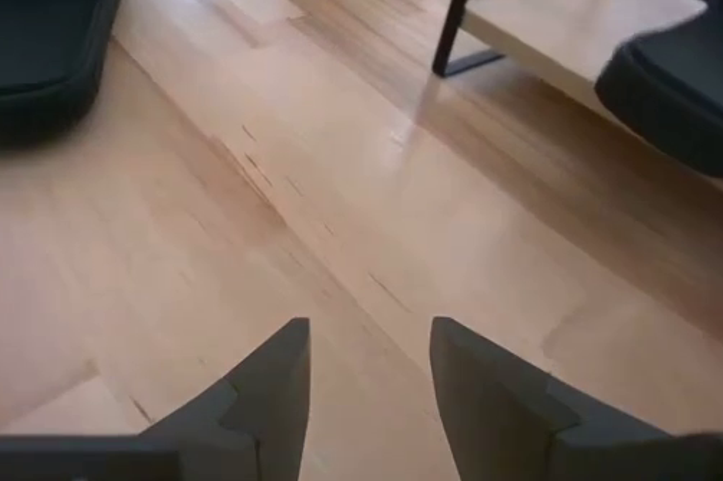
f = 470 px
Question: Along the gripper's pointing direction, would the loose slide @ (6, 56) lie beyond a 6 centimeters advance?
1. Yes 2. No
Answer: 1.

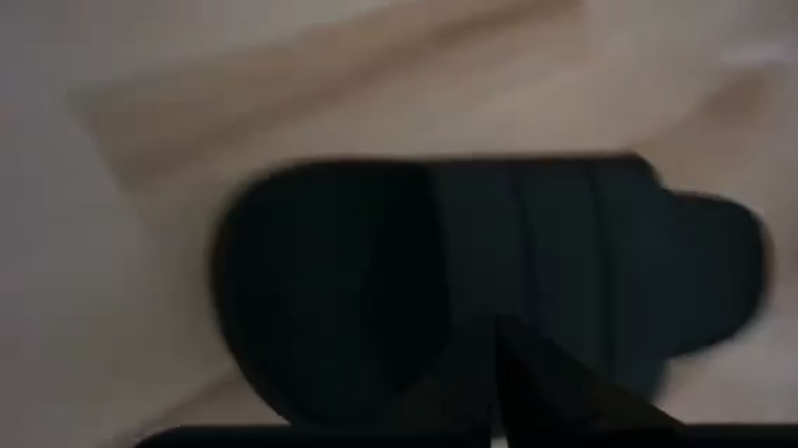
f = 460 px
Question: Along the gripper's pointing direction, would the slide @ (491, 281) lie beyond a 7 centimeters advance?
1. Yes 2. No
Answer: 2.

